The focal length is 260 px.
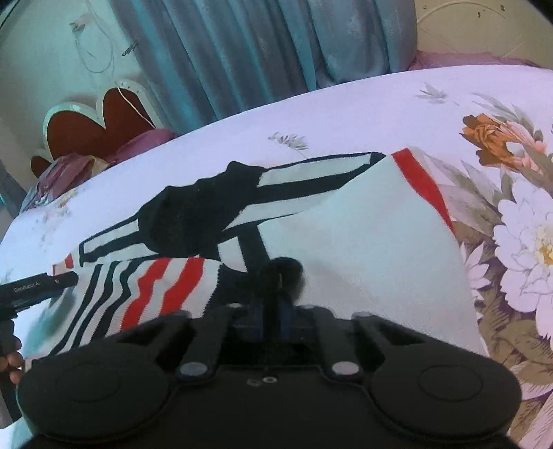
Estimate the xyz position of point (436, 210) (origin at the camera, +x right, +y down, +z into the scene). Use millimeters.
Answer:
(119, -18, 162)

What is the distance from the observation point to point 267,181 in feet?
0.835

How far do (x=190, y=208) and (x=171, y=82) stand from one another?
1.345 metres

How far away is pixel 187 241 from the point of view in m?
0.235

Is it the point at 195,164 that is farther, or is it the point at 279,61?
the point at 279,61

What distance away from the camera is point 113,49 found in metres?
1.009

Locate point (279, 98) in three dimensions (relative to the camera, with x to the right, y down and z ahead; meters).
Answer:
(0.033, -0.757, 1.280)

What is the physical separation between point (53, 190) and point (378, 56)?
1.884 m

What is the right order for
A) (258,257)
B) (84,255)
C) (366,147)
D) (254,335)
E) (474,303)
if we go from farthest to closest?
(84,255) > (366,147) > (258,257) > (474,303) > (254,335)

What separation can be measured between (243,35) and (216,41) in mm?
146

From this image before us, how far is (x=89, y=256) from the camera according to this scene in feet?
0.918

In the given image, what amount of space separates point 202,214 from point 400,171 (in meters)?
0.191

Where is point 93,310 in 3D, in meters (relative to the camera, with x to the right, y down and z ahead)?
(-0.184, 0.076, 0.210)

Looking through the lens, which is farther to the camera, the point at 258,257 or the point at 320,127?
the point at 320,127

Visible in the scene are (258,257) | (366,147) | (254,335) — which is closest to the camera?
(254,335)

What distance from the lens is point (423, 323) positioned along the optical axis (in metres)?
0.124

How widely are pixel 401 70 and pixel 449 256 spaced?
1389 mm

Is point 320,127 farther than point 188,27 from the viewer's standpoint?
No

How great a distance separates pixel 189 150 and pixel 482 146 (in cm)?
40.3

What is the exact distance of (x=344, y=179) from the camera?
0.219 metres

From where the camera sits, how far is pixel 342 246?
17.7 centimetres

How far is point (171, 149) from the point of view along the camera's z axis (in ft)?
1.357

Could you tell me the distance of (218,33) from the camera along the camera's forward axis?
1004mm
